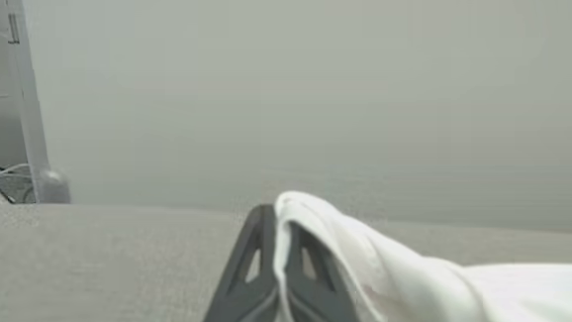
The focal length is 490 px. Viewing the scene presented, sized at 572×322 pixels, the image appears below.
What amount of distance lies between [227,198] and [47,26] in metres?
0.309

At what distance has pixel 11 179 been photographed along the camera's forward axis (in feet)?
3.311

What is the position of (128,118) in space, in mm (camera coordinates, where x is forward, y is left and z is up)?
(614, 203, 55)

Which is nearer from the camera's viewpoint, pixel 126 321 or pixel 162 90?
pixel 126 321

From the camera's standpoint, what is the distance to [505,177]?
641 mm

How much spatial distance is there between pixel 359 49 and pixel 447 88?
0.116 metres

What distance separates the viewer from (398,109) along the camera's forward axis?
59.9cm

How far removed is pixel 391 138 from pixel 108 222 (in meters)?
0.369

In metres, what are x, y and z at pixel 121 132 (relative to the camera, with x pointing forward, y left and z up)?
(0.625, 0.216, 0.038)

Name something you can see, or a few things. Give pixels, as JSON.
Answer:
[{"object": "white sleeve", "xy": [381, 265]}]

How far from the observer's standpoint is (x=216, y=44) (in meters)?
0.564

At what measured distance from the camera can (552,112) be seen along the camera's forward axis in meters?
0.596

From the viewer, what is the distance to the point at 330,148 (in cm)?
62.5

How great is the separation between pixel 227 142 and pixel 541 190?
0.418 metres

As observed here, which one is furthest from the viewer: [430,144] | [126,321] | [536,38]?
[430,144]

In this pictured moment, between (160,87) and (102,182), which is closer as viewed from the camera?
(160,87)

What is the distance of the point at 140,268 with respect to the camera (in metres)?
0.334

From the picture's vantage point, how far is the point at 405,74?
0.577 metres
